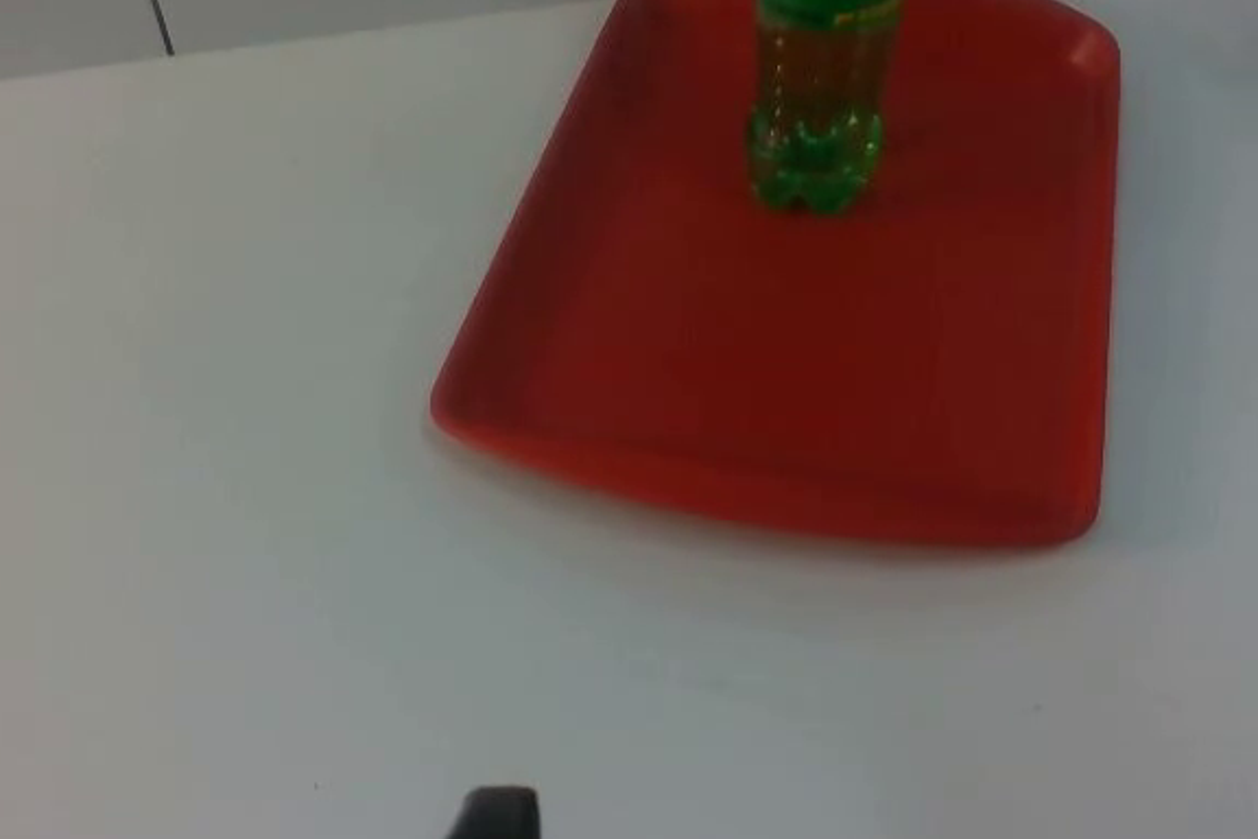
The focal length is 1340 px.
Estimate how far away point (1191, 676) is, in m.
0.452
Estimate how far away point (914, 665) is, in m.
0.458
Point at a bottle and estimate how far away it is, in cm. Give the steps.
Position in the image: (828, 14)
Endpoints: (759, 81), (881, 88)
Size in the image = sqrt((881 - 759)^2 + (88 - 81)^2) = 122 px
Actual size: about 5.1 cm
Depth = focal length * actual size / size in the image = 1340 * 5.1 / 122 = 56.0 cm
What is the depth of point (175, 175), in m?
0.650
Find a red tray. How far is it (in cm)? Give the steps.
Position in the image: (881, 370)
Endpoints: (511, 224), (1110, 267)
Size in the image = sqrt((1110 - 511)^2 + (267 - 224)^2) = 601 px
Actual size: about 25.6 cm
Depth = focal length * actual size / size in the image = 1340 * 25.6 / 601 = 57.1 cm
